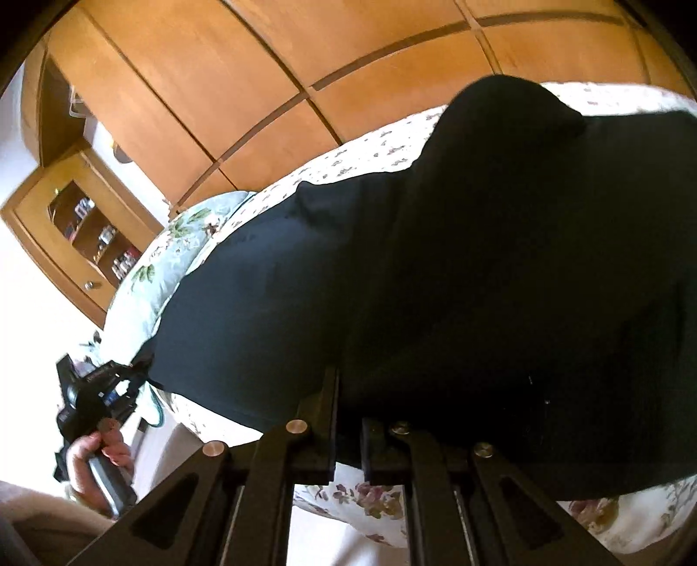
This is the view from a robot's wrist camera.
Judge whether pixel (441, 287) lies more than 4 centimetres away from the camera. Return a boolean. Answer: True
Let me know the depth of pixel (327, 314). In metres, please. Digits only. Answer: 0.148
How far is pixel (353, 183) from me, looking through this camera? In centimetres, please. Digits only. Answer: 20.6
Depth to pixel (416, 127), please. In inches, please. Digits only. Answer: 13.4
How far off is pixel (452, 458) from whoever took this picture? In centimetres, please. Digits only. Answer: 6.1
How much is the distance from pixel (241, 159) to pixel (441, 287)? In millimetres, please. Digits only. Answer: 773
